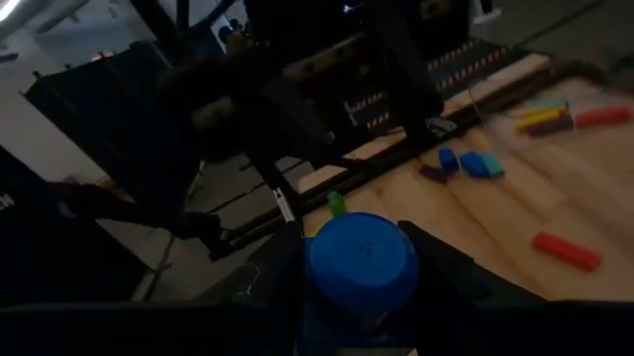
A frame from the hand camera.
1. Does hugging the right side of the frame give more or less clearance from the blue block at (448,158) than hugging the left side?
less
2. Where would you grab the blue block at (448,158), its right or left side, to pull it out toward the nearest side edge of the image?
right
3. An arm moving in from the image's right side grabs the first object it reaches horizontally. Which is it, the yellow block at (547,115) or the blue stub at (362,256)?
the yellow block
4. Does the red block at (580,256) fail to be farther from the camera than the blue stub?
no
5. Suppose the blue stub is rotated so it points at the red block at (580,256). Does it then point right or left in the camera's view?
right
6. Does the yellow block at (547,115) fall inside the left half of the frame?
no
